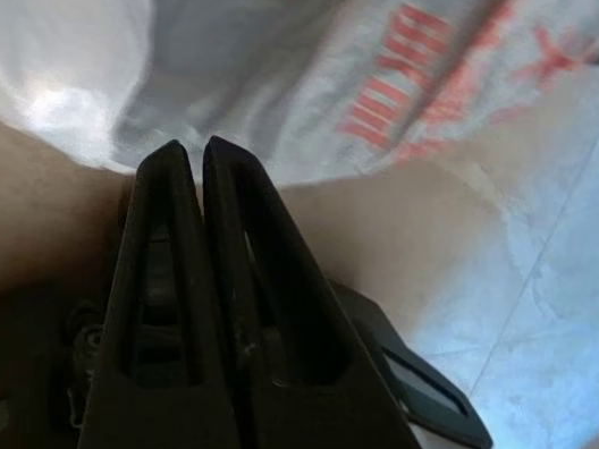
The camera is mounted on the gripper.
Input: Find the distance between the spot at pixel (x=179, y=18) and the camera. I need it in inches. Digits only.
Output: 10.1
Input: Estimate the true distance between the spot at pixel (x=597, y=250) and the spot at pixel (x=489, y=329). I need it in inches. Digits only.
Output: 5.7
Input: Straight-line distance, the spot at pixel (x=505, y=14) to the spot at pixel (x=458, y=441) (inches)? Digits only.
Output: 14.9
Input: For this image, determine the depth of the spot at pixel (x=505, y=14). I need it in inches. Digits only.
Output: 8.8
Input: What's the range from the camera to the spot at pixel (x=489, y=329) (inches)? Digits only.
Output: 36.4
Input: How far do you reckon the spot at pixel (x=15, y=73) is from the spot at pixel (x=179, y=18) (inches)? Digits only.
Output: 3.2
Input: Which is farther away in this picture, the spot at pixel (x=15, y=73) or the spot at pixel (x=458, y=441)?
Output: spot at pixel (x=458, y=441)
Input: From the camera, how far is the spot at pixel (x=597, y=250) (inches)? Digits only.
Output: 34.4
